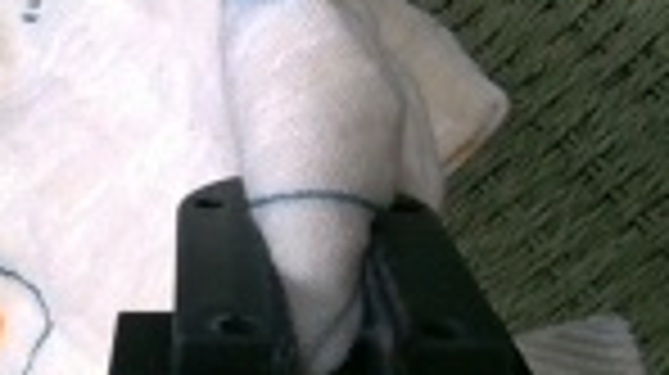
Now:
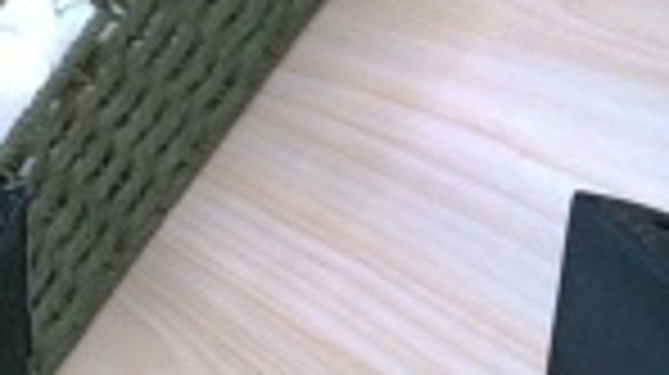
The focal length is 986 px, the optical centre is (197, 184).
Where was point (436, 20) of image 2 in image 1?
out of view
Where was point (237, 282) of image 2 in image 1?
out of view
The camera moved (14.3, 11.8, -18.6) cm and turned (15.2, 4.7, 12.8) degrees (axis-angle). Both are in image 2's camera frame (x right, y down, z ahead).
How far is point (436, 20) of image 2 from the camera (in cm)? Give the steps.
In image 1: out of view, so can't triangulate
Depth by eye ≈ 33.6 cm
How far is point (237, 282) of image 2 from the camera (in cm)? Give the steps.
In image 1: out of view, so can't triangulate
Depth by eye ≈ 33.0 cm
